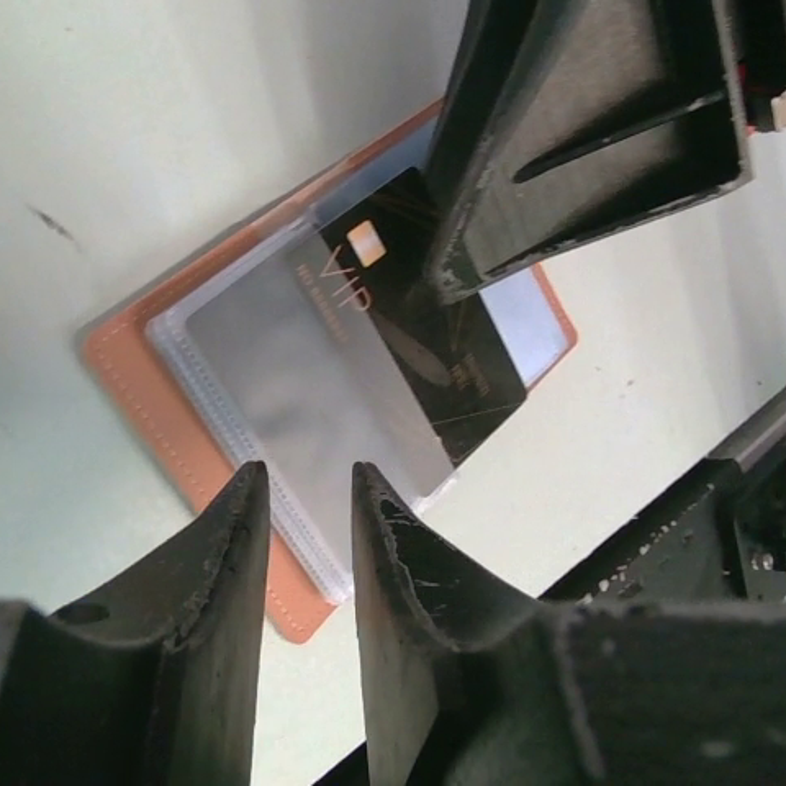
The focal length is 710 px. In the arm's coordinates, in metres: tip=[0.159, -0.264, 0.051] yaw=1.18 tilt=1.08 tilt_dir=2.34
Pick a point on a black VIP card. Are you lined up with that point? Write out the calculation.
Black VIP card: at (441, 336)
Going straight down, the gripper lands at: (207, 472)
Gap right in the picture ≈ 0.072 m
Gap up in the picture ≈ 0.040 m
Picture right, in the arm's axes = (cos(yaw), sin(yaw)) = (cos(1.18), sin(1.18)) = (0.381, 0.925)
Picture up, in the arm's axes = (-sin(yaw), cos(yaw)) = (-0.925, 0.381)
Move = gap right × picture right + gap up × picture up = 0.072 × (0.381, 0.925) + 0.040 × (-0.925, 0.381) = (-0.010, 0.082) m
Goal = tip + move = (0.159, -0.264) + (-0.010, 0.082) = (0.149, -0.182) m
Distance to move = √((-0.010)² + 0.082²) = 0.083 m
Lined up (within 0.02 m)? 0.083 ≥ 0.02, so no
